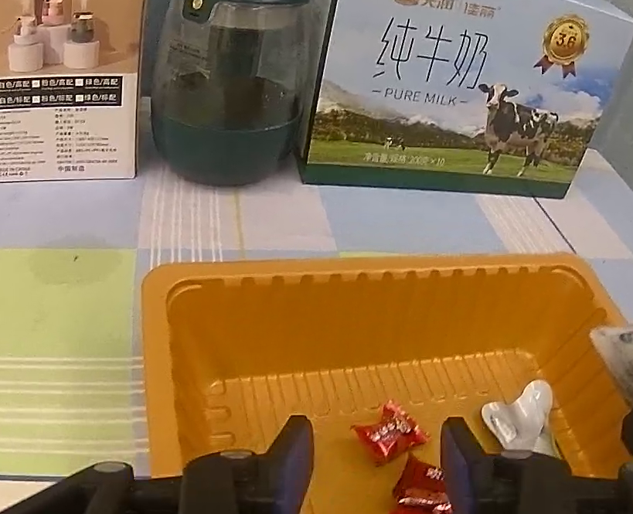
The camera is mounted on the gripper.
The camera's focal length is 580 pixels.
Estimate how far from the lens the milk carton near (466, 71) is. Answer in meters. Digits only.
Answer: 0.446
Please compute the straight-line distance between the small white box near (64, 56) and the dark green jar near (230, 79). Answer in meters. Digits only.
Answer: 0.128
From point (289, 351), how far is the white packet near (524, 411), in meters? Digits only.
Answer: 0.137
